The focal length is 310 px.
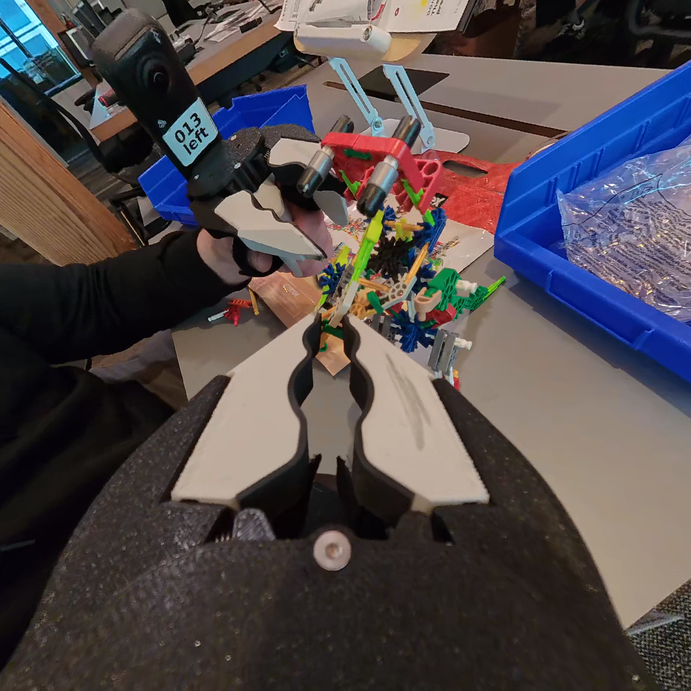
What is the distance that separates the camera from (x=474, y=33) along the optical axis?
6.105 ft

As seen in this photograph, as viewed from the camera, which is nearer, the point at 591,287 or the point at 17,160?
the point at 591,287

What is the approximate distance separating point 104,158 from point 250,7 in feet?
5.37

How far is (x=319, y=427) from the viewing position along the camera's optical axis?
29.6 centimetres

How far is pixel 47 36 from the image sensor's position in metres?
4.05

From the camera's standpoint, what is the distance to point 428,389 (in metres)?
0.09

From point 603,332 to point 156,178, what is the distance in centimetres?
72.1

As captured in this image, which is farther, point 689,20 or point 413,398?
point 689,20

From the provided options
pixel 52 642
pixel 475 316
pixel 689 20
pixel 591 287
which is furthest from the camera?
pixel 689 20

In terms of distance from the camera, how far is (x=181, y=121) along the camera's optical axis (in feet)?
0.73

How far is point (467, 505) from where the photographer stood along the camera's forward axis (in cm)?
6.3

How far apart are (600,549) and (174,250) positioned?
445 millimetres

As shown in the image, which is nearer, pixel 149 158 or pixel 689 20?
pixel 149 158

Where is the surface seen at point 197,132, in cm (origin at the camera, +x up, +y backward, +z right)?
(15.9, -23.5, -11.1)

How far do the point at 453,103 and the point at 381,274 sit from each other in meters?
0.58

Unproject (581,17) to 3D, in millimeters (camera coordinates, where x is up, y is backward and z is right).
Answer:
(1880, -1888, 1359)

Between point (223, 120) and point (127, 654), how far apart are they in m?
0.83

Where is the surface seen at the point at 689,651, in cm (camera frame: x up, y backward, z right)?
(-60.7, -62.9, 68.0)

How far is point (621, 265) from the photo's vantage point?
0.852 feet

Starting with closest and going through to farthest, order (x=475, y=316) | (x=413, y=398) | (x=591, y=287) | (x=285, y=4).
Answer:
(x=413, y=398) → (x=591, y=287) → (x=475, y=316) → (x=285, y=4)

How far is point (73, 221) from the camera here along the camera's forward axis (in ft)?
2.66

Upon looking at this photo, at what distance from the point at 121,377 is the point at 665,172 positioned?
697 millimetres

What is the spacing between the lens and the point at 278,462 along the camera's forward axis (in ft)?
0.23
